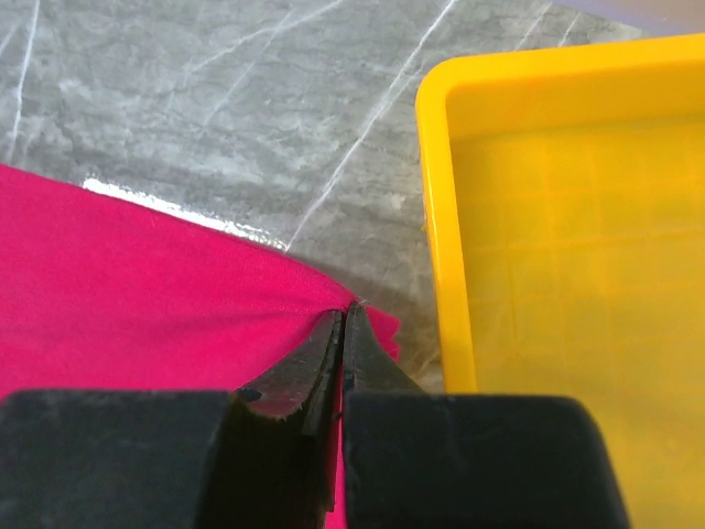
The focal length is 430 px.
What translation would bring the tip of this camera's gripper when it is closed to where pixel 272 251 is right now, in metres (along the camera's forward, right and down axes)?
(0.080, -0.041, -0.024)

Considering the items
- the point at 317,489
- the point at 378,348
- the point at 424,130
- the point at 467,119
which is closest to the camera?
the point at 317,489

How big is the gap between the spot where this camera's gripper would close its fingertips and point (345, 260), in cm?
8.7

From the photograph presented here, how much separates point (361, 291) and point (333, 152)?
0.253ft

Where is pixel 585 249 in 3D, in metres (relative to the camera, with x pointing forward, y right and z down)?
(0.227, 0.118, -0.007)

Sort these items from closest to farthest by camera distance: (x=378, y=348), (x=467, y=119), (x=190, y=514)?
1. (x=190, y=514)
2. (x=378, y=348)
3. (x=467, y=119)

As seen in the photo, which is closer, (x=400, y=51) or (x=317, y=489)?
(x=317, y=489)

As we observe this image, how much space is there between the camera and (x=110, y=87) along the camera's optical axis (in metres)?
0.242

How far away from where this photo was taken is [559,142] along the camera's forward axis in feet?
0.752

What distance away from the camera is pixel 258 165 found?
237mm

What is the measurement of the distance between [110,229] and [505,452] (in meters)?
0.249

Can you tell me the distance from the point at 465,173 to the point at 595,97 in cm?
6.8

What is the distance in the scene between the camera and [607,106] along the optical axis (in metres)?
0.205

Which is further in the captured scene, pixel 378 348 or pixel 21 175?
pixel 21 175

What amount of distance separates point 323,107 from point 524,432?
23.0 cm

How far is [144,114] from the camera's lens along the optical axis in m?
0.240

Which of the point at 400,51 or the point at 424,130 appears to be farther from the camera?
the point at 400,51

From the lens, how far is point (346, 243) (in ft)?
0.768

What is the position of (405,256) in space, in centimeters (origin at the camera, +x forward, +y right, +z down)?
(23.3, 2.4, -0.3)

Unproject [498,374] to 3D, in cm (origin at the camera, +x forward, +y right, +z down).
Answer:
(22.6, 7.2, 5.9)

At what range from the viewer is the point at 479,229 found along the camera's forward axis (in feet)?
0.753

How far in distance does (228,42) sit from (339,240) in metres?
0.128

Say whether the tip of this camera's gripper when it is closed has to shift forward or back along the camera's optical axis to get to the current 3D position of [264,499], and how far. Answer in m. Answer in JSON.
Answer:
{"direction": "back", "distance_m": 0.103}

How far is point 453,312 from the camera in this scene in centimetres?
16.8

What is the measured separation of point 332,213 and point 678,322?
19.1 cm

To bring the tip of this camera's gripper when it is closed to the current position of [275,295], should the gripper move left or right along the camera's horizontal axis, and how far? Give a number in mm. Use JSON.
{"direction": "left", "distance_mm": 39}

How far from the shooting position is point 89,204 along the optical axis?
0.232m
